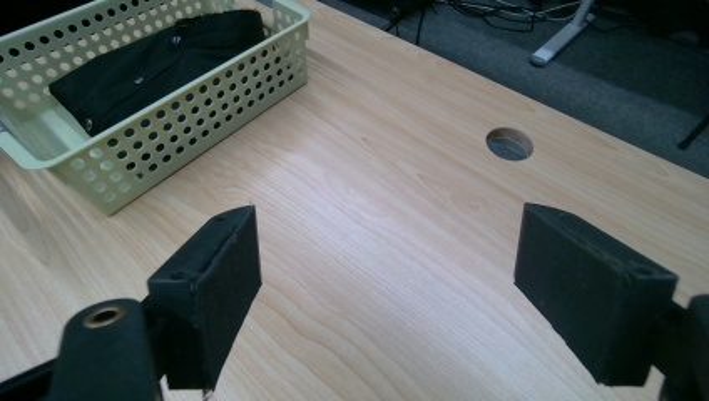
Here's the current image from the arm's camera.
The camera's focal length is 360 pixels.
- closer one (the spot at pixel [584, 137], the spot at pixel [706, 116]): the spot at pixel [584, 137]
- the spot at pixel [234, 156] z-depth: 381 millimeters
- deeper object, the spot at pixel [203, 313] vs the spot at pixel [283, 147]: the spot at pixel [283, 147]
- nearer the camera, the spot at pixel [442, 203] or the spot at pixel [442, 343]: the spot at pixel [442, 343]
